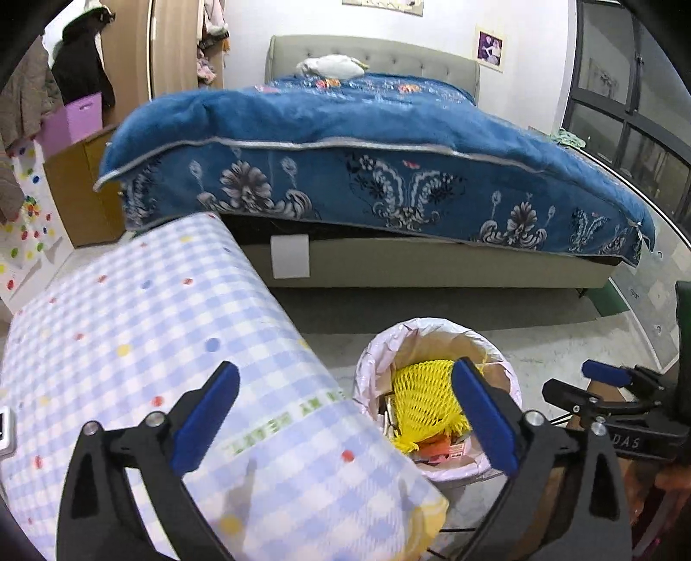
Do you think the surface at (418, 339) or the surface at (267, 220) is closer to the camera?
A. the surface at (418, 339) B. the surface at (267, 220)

A. the surface at (418, 339)

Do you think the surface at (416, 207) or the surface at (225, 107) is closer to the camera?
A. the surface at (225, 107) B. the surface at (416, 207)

A. the surface at (225, 107)

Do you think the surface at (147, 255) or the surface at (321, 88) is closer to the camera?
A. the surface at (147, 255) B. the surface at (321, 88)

A. the surface at (147, 255)

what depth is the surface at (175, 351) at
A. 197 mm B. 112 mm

A. 197 mm

